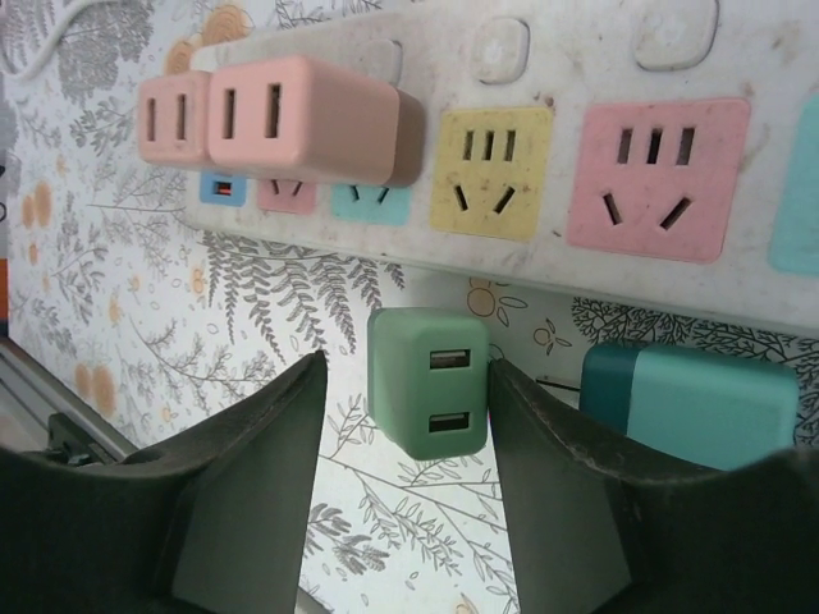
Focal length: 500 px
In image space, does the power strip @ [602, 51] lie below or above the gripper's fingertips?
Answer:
In the photo, the power strip @ [602, 51] is above the gripper's fingertips.
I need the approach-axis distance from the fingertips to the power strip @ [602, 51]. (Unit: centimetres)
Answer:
About 3.7cm.
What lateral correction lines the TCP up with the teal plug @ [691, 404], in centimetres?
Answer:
Estimate: 6.5cm right.
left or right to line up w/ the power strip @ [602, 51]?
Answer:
Looks like right.
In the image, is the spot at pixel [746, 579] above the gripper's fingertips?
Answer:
No.
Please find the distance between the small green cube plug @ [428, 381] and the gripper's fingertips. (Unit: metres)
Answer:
The gap is 0.012m.
